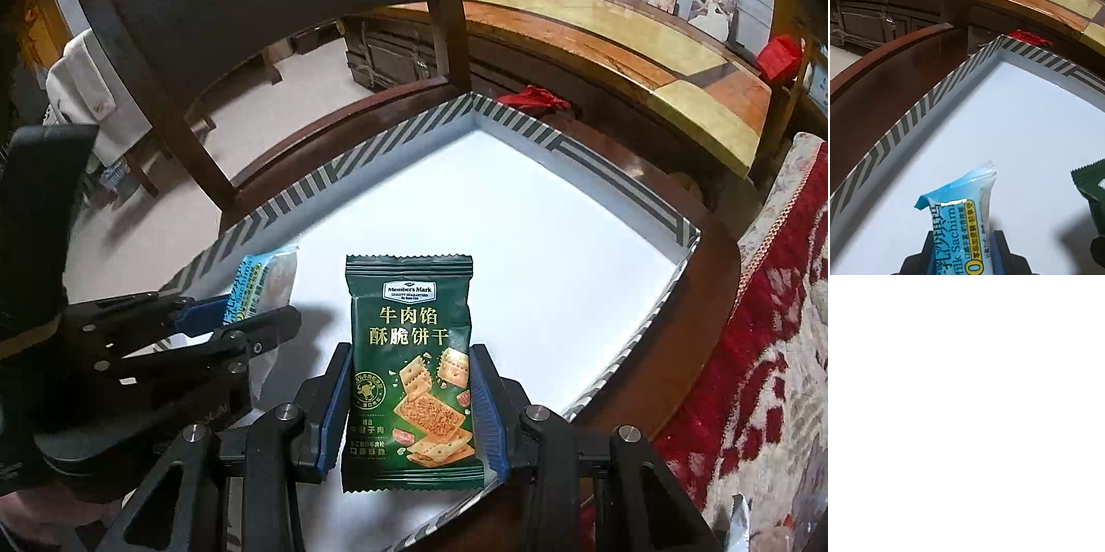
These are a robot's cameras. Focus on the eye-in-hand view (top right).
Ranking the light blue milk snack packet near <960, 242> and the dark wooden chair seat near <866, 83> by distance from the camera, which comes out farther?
dark wooden chair seat

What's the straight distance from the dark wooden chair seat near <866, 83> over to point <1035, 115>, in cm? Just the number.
19.5

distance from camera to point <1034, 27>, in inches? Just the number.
18.9

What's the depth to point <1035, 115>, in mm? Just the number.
224

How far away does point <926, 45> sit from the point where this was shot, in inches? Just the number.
12.0

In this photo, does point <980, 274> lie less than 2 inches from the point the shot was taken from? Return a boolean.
false

